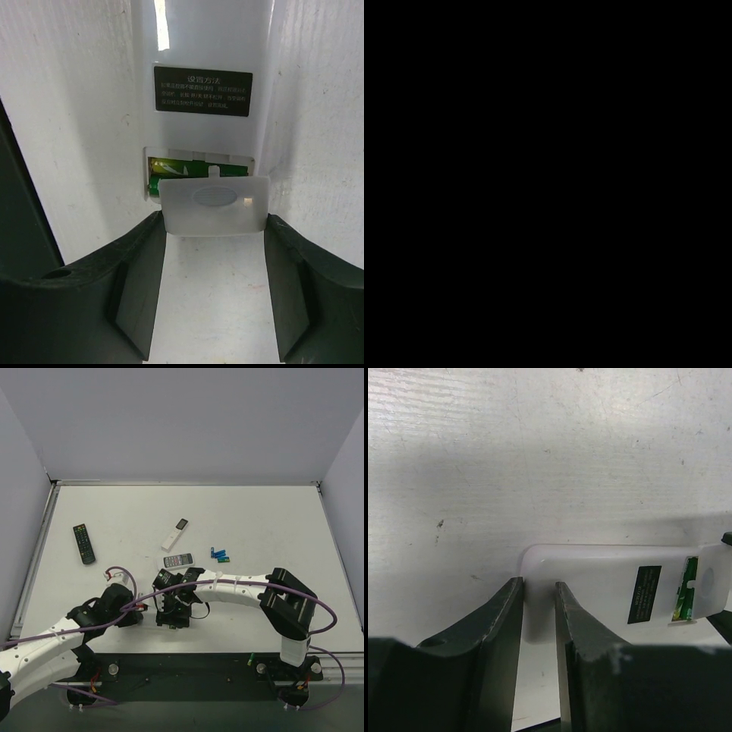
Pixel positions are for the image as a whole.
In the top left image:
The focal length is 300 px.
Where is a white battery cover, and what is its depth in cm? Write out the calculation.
Location: (215, 201)
Endpoints: (162, 208), (267, 204)
Size in pixels = √((267 − 162)² + (208 − 204)²) = 105 px
Physical size ≈ 4.7 cm
Distance = focal length × physical size ÷ size in pixels = 300 × 4.7 ÷ 105 = 13.4 cm
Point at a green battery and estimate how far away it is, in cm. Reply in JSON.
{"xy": [171, 168], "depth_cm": 13.3}
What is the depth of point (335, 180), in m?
0.151
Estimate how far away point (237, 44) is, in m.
0.106
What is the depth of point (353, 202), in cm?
15.8
